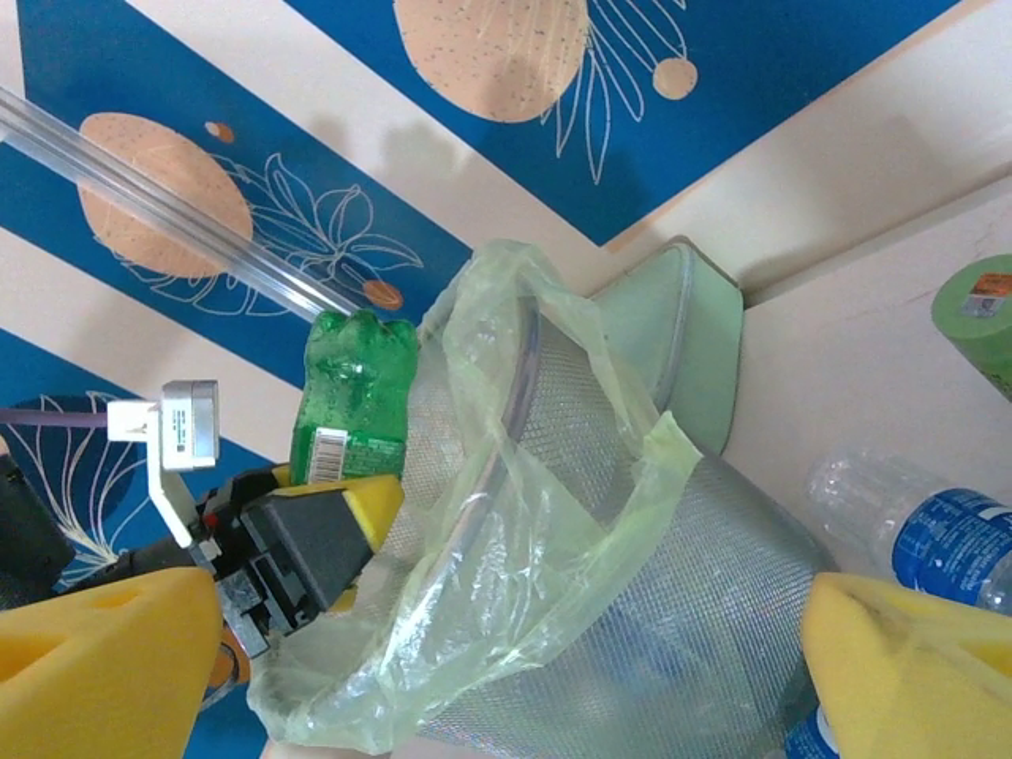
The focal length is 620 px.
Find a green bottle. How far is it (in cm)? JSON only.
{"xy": [350, 434], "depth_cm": 31.9}
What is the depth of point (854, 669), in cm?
8.2
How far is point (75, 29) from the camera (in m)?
0.635
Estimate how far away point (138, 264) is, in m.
0.796
